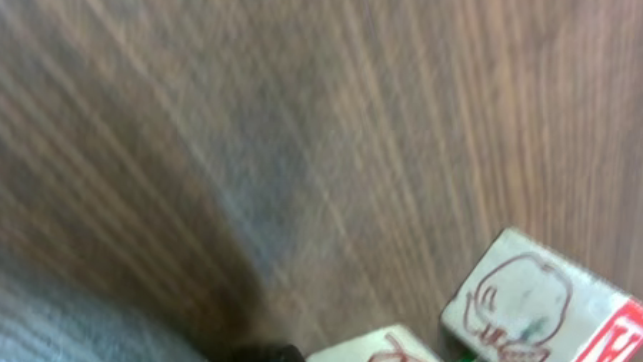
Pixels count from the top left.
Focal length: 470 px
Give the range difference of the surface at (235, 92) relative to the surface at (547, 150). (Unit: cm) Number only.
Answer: -4.9
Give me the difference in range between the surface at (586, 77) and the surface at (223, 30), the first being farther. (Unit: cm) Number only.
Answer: 4.9
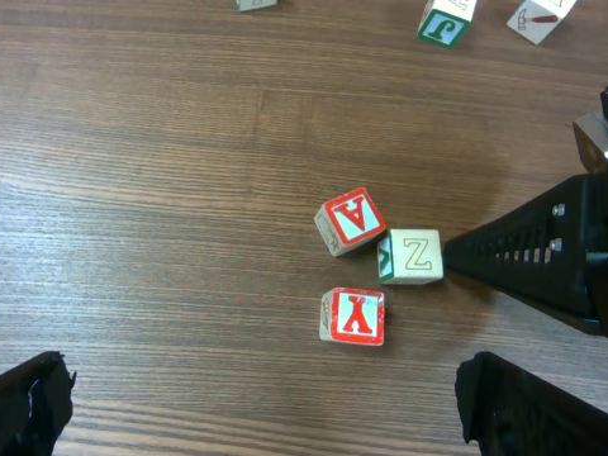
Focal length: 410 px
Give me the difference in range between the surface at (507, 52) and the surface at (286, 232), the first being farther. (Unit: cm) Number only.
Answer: 6.7
